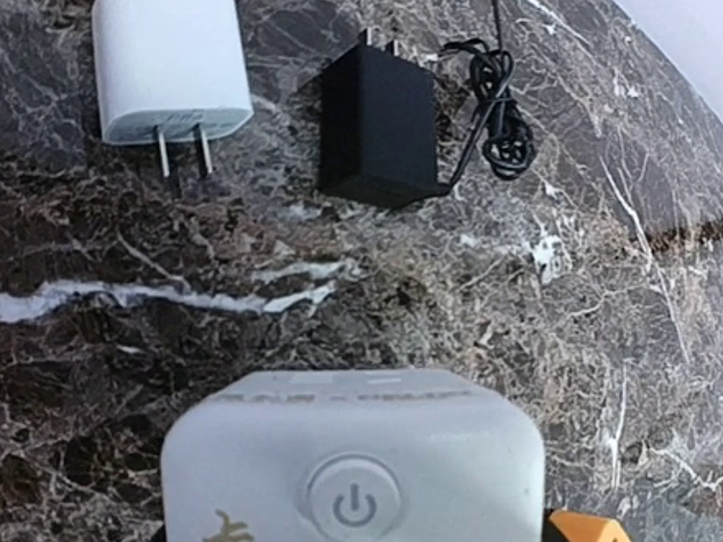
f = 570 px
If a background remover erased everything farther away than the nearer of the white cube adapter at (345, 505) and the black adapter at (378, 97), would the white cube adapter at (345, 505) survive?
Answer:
yes
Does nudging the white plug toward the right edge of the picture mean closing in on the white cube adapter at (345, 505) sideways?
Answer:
yes
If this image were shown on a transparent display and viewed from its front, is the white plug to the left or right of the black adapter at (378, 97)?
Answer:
left
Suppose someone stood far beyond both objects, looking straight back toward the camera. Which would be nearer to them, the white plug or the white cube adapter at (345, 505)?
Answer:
the white plug
